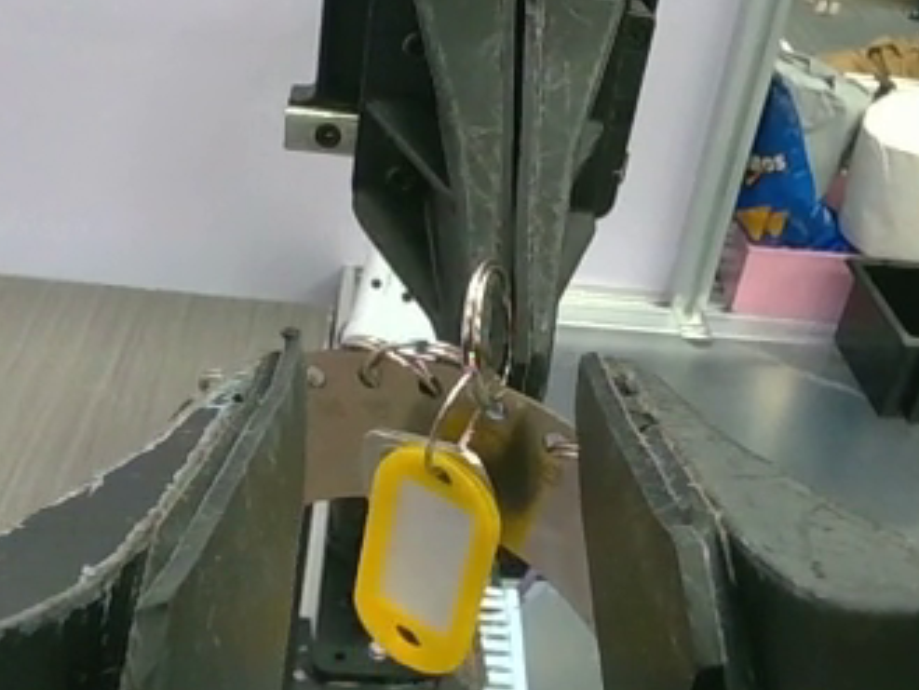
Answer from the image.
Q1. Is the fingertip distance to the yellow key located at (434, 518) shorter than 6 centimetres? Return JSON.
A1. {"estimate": true}

